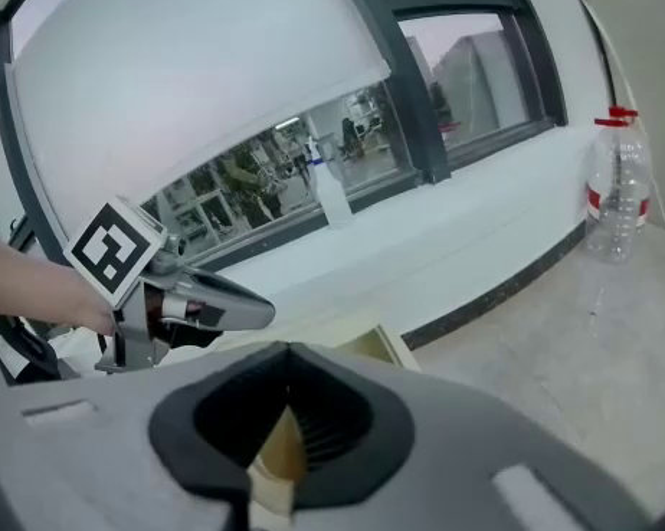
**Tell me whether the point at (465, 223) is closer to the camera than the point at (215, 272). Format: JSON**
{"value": true}

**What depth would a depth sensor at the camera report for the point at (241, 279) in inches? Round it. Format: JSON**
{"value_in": 24}

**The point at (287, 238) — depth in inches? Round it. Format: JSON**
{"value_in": 29}

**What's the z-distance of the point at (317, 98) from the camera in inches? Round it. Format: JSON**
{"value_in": 24}

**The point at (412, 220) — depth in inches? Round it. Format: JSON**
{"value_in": 22}

